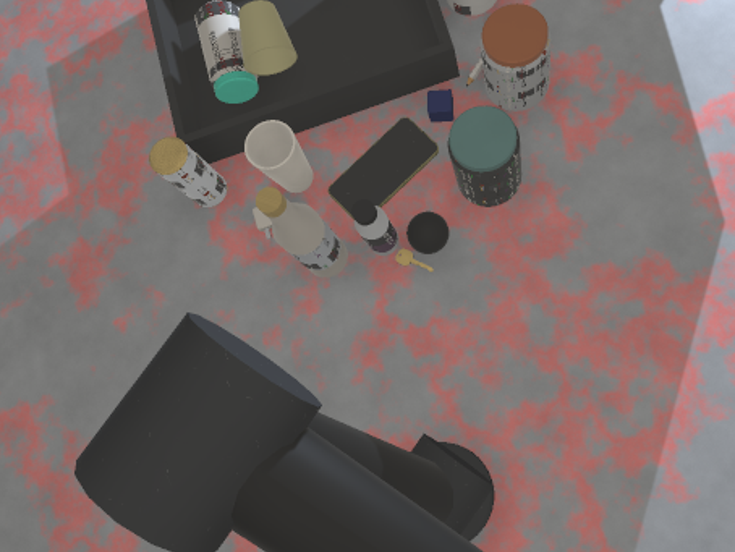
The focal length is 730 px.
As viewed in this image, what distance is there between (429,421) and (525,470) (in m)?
0.136

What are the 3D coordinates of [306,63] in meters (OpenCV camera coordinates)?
(-0.089, -0.314, 1.111)

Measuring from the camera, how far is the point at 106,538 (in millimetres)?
1002

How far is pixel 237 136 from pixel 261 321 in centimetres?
26.3

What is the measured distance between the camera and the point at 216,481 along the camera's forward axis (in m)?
0.402

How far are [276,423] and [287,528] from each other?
0.208 ft

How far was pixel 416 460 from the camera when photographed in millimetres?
694

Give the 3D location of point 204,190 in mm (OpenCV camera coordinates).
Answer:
(-223, -118, 1035)

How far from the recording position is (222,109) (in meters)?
1.123

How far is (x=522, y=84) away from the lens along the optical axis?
3.103 ft

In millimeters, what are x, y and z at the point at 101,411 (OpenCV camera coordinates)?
(-371, 191, 1049)

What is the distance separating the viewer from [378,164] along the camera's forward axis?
1.039 metres

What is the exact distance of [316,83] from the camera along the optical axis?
1.099 m

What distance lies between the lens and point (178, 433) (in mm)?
396

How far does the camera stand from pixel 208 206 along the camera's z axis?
1081mm
